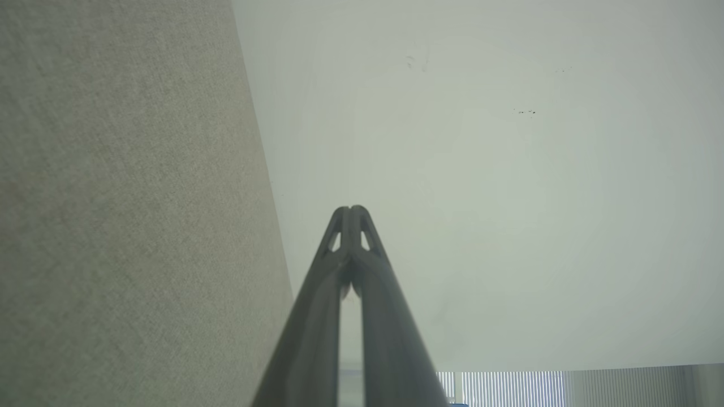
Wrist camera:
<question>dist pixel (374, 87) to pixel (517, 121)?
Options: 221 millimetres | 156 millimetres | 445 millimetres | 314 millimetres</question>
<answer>314 millimetres</answer>
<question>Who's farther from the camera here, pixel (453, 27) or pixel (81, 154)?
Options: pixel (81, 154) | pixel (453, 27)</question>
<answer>pixel (453, 27)</answer>
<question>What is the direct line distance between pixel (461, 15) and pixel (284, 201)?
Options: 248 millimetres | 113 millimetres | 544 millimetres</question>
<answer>544 millimetres</answer>
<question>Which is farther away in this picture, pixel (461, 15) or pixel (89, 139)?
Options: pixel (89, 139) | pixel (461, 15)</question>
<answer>pixel (461, 15)</answer>
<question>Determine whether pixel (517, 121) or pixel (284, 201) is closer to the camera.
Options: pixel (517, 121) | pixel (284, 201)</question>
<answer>pixel (517, 121)</answer>
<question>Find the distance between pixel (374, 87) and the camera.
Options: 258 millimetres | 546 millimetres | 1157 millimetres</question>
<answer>546 millimetres</answer>
